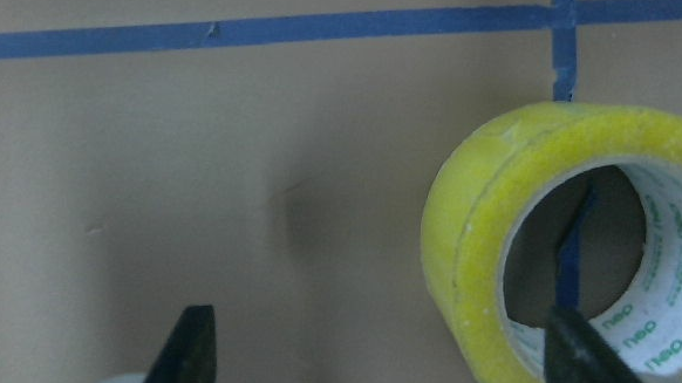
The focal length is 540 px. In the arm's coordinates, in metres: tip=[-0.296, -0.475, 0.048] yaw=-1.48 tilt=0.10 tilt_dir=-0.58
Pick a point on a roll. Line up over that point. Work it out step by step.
Roll: pixel (539, 145)
Going straight down, the gripper lands at: (356, 260)
Offset right in the picture ≈ 0.057 m
Offset up in the picture ≈ 0.049 m
Picture right, in the arm's axes = (cos(yaw), sin(yaw)) = (cos(-1.48), sin(-1.48)) = (0.091, -0.996)
Picture up, in the arm's axes = (-sin(yaw), cos(yaw)) = (0.996, 0.091)
Move = offset right × picture right + offset up × picture up = 0.057 × (0.091, -0.996) + 0.049 × (0.996, 0.091) = (0.054, -0.052) m
New position = tip + move = (-0.296, -0.475) + (0.054, -0.052) = (-0.242, -0.527) m
Distance to move = √(0.054² + (-0.052)²) = 0.075 m
Already lined up (within 0.02 m)? 0.075 ≥ 0.02, so no
